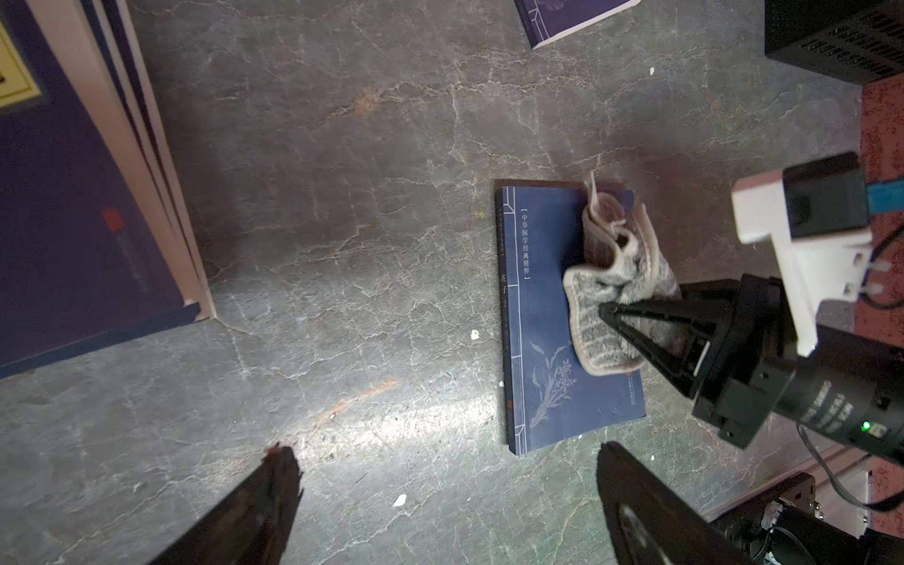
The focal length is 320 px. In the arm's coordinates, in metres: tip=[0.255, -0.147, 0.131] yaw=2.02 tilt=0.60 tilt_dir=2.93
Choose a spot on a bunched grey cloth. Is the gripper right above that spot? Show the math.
Bunched grey cloth: pixel (603, 284)
Going straight down, the gripper lands at: (376, 361)
Offset right in the picture ≈ 0.162 m
Offset up in the picture ≈ 0.046 m
Picture right, in the arm's axes = (cos(yaw), sin(yaw)) = (cos(2.02), sin(2.02)) = (-0.434, 0.901)
Picture up, in the arm's axes = (-sin(yaw), cos(yaw)) = (-0.901, -0.434)
Move = offset right × picture right + offset up × picture up = 0.162 × (-0.434, 0.901) + 0.046 × (-0.901, -0.434) = (-0.112, 0.126) m
Target = tip + move = (0.255, -0.147) + (-0.112, 0.126) = (0.143, -0.021) m
Length of the move = √((-0.112)² + 0.126²) = 0.169 m
Lined up (within 0.02 m)? 0.169 ≥ 0.02, so no
